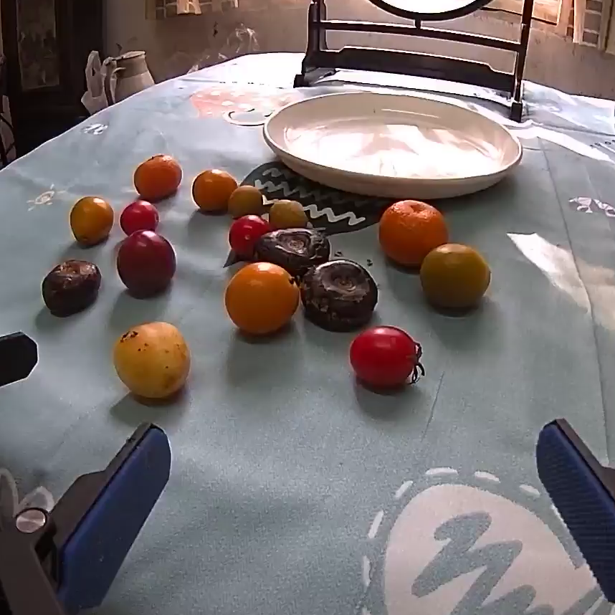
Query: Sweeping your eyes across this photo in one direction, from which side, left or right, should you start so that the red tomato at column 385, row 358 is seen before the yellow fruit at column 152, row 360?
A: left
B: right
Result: B
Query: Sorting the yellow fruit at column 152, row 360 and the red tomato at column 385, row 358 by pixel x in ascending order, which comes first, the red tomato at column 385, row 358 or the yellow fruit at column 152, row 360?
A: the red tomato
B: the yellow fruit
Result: B
